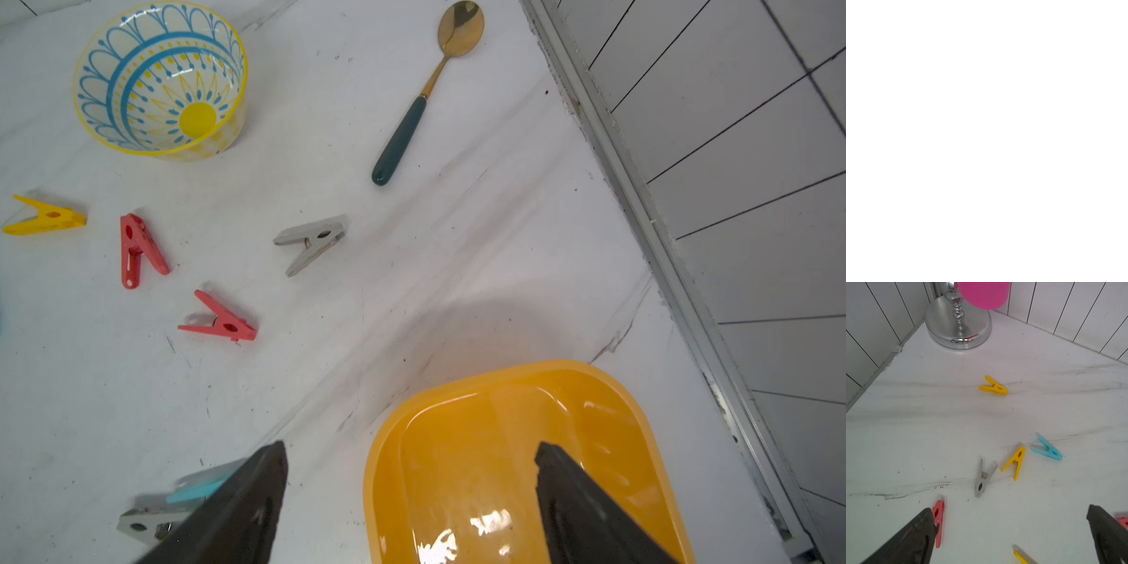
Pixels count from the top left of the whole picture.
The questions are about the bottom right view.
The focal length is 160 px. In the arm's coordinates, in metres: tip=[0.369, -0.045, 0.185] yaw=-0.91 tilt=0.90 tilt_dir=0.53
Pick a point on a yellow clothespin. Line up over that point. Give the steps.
Yellow clothespin: at (1015, 460)
Going straight down, the gripper lands at: (989, 503)
Gap right in the picture ≈ 0.043 m
Gap up in the picture ≈ 0.062 m
Picture right, in the arm's axes = (cos(yaw), sin(yaw)) = (cos(-0.91), sin(-0.91)) = (0.614, -0.790)
Picture up, in the arm's axes = (-sin(yaw), cos(yaw)) = (0.790, 0.614)
Move = gap right × picture right + gap up × picture up = 0.043 × (0.614, -0.790) + 0.062 × (0.790, 0.614) = (0.075, 0.004) m
New position = tip + move = (0.369, -0.045) + (0.075, 0.004) = (0.444, -0.041) m
Length of the move = √(0.075² + 0.004²) = 0.075 m
Lined up before moving (within 0.02 m)? 0.075 ≥ 0.02, so no
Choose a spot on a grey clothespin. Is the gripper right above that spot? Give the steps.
Grey clothespin: at (983, 478)
Going straight down, the gripper lands at: (989, 503)
Gap right in the picture ≈ -0.011 m
Gap up in the picture ≈ 0.035 m
Picture right, in the arm's axes = (cos(yaw), sin(yaw)) = (cos(-0.91), sin(-0.91)) = (0.614, -0.790)
Picture up, in the arm's axes = (-sin(yaw), cos(yaw)) = (0.790, 0.614)
Move = gap right × picture right + gap up × picture up = -0.011 × (0.614, -0.790) + 0.035 × (0.790, 0.614) = (0.021, 0.030) m
New position = tip + move = (0.369, -0.045) + (0.021, 0.030) = (0.390, -0.015) m
Length of the move = √(0.021² + 0.030²) = 0.037 m
Lined up (within 0.02 m)? 0.037 ≥ 0.02, so no
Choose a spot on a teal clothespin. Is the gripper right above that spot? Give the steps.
Teal clothespin: at (1048, 451)
Going straight down, the gripper lands at: (989, 503)
Gap right in the picture ≈ 0.103 m
Gap up in the picture ≈ 0.078 m
Picture right, in the arm's axes = (cos(yaw), sin(yaw)) = (cos(-0.91), sin(-0.91)) = (0.614, -0.790)
Picture up, in the arm's axes = (-sin(yaw), cos(yaw)) = (0.790, 0.614)
Move = gap right × picture right + gap up × picture up = 0.103 × (0.614, -0.790) + 0.078 × (0.790, 0.614) = (0.125, -0.033) m
New position = tip + move = (0.369, -0.045) + (0.125, -0.033) = (0.494, -0.078) m
Length of the move = √(0.125² + (-0.033)²) = 0.129 m
Lined up (within 0.02 m)? 0.129 ≥ 0.02, so no
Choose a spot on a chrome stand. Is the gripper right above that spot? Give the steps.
Chrome stand: at (958, 328)
Going straight down, the gripper lands at: (989, 503)
Gap right in the picture ≈ -0.082 m
Gap up in the picture ≈ 0.333 m
Picture right, in the arm's axes = (cos(yaw), sin(yaw)) = (cos(-0.91), sin(-0.91)) = (0.614, -0.790)
Picture up, in the arm's axes = (-sin(yaw), cos(yaw)) = (0.790, 0.614)
Move = gap right × picture right + gap up × picture up = -0.082 × (0.614, -0.790) + 0.333 × (0.790, 0.614) = (0.213, 0.269) m
New position = tip + move = (0.369, -0.045) + (0.213, 0.269) = (0.582, 0.224) m
Length of the move = √(0.213² + 0.269²) = 0.343 m
Lined up (within 0.02 m)? 0.343 ≥ 0.02, so no
